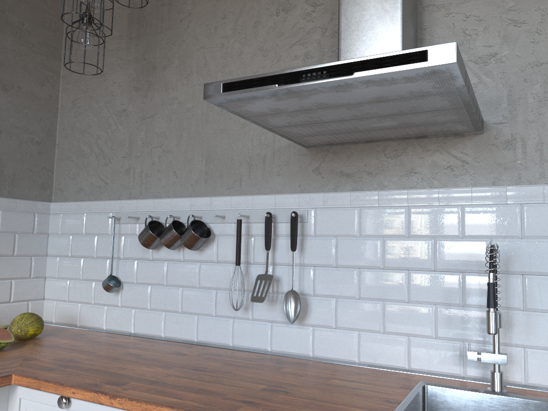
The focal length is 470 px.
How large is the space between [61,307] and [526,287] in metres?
2.26

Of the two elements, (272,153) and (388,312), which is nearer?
(388,312)

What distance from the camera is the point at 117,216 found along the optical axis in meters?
2.41

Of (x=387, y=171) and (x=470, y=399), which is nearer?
(x=470, y=399)

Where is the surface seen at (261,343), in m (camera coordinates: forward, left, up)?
(1.99, 0.14, -0.58)

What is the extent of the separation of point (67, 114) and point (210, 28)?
104 cm

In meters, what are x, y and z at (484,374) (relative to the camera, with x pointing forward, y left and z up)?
(1.60, -0.64, -0.57)

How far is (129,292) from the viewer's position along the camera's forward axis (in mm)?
2342

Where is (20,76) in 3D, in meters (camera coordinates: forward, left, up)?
(2.56, 1.48, 0.70)

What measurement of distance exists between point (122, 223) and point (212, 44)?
3.27 ft

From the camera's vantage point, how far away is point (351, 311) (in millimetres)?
1829

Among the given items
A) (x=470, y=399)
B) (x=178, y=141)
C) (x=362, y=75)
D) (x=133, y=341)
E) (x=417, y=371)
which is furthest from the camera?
(x=178, y=141)

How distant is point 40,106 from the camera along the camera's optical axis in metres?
2.66

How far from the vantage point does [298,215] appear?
75.7 inches

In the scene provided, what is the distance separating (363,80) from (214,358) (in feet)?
3.98

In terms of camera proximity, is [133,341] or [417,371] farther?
[133,341]

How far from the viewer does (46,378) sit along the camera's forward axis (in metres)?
1.52

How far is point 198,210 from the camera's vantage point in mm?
2202

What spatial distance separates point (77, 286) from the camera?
8.22 ft

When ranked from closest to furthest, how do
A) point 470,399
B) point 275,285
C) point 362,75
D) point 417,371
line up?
point 362,75, point 470,399, point 417,371, point 275,285

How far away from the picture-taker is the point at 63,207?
2.61m

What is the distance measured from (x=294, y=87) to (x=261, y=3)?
1.13m

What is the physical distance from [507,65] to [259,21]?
1.11 m
